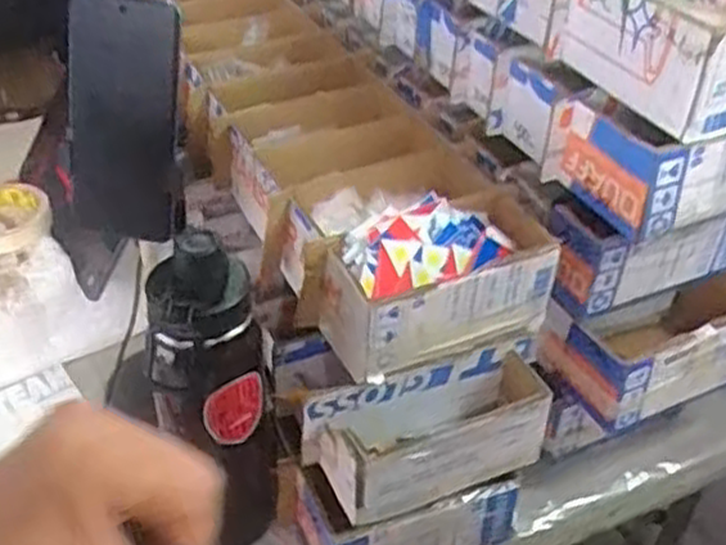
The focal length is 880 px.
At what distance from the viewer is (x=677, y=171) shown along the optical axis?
0.59 m

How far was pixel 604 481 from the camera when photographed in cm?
76.3

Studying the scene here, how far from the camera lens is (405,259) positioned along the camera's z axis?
629mm

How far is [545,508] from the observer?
2.412 ft

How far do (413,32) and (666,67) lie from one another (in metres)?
0.30

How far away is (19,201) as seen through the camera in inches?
33.96

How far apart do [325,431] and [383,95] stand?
316 millimetres

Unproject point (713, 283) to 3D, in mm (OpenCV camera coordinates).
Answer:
(304, 9, 776)

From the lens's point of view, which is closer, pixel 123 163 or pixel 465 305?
pixel 465 305

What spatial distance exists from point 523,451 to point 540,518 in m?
0.11

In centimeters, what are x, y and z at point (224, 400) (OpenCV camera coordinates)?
(-9.3, 8.6, 58.5)

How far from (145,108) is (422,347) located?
0.866ft

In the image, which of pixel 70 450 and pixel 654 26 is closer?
pixel 70 450

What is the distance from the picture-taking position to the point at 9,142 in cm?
126.5

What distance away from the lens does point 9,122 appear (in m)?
1.26

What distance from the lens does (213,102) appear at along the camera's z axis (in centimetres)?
80.1

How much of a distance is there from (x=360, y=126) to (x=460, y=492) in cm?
32.3

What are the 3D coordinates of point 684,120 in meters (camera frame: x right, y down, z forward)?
(0.205, -0.097, 0.569)

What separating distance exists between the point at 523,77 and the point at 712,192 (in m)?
0.16

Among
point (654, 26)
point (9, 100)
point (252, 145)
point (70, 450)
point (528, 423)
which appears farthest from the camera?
point (9, 100)

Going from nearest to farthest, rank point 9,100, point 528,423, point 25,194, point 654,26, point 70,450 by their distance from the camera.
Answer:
point 70,450
point 654,26
point 528,423
point 25,194
point 9,100

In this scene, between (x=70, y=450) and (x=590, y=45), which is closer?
(x=70, y=450)

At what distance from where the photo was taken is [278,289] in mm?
739
